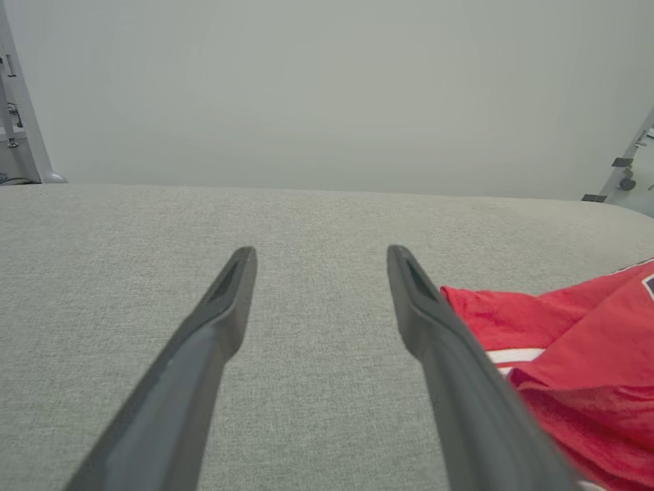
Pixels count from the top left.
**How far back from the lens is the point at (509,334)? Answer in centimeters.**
26.9 centimeters

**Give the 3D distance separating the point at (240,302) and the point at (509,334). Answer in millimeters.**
253 millimeters

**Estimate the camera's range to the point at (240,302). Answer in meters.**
0.085 meters

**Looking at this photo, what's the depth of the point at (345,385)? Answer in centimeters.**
21.2 centimeters

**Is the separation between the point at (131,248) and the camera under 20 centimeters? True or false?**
False

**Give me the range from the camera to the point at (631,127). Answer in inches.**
27.0 inches

